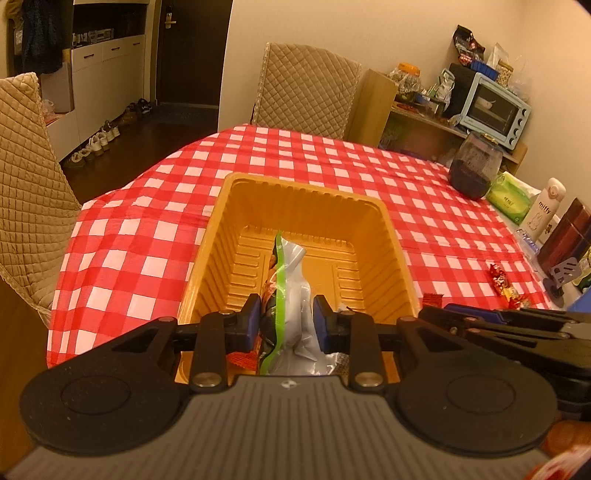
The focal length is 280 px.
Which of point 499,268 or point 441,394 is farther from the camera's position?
point 499,268

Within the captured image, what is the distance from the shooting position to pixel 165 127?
233.1 cm

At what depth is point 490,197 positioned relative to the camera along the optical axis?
63.1 cm

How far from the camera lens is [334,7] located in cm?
100.6

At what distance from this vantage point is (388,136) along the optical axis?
4.641 feet

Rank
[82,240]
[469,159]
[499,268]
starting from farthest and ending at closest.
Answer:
[469,159], [499,268], [82,240]

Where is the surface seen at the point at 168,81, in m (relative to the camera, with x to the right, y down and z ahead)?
(-1.382, -1.762, 2.622)

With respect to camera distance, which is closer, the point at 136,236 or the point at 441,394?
the point at 441,394

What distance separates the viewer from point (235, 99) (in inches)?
52.84

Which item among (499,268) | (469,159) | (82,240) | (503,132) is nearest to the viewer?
(82,240)

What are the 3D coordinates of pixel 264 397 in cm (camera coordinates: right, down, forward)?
(-0.5, 3.7, 5.4)

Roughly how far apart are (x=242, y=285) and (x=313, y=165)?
32.2 centimetres

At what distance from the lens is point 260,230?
373 mm

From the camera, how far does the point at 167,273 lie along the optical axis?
0.294m

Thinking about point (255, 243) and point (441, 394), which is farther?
point (255, 243)

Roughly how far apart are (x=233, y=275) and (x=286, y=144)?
0.390m

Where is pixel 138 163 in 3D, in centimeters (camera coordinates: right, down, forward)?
(-112.2, -52.6, 181.4)

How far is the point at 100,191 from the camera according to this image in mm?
1511

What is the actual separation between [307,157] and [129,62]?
8.760 ft

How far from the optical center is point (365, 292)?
12.62 inches

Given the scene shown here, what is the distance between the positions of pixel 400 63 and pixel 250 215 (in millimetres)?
1354

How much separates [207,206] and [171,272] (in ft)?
0.415

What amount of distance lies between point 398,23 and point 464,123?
0.623 meters
